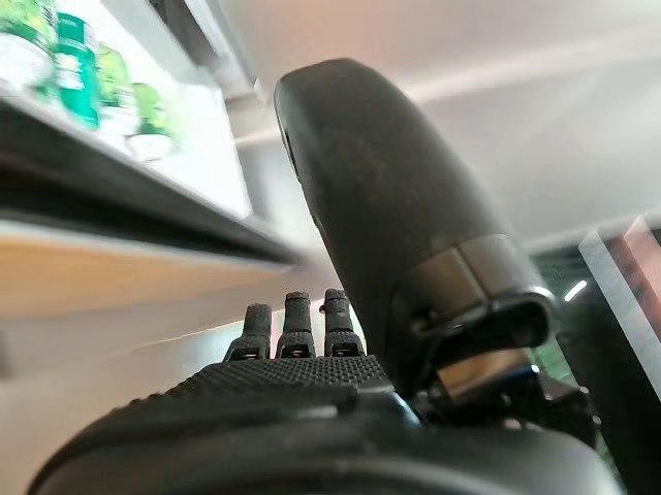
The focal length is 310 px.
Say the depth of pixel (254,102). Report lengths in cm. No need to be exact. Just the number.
77
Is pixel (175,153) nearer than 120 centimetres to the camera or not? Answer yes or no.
yes
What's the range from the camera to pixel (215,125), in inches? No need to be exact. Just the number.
26
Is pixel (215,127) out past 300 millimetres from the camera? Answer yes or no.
yes
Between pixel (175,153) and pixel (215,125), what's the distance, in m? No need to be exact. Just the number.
0.11
